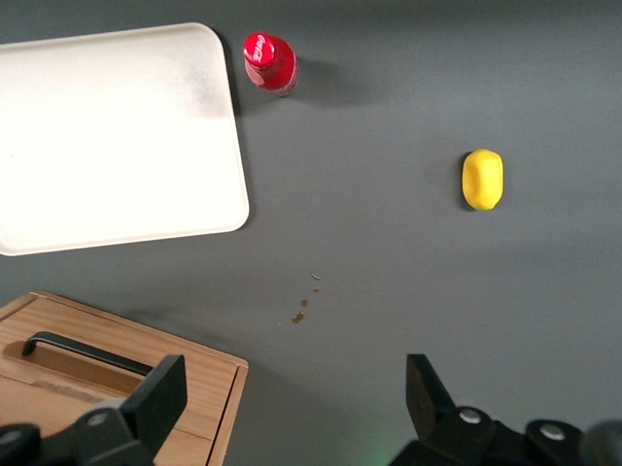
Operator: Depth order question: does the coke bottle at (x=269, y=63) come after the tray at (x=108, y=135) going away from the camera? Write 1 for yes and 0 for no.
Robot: 0
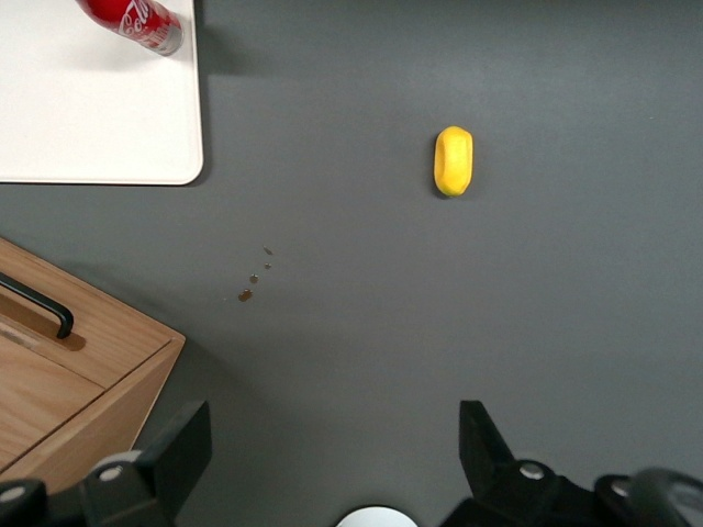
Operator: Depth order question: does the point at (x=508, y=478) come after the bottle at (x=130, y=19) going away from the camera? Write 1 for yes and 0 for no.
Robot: 0
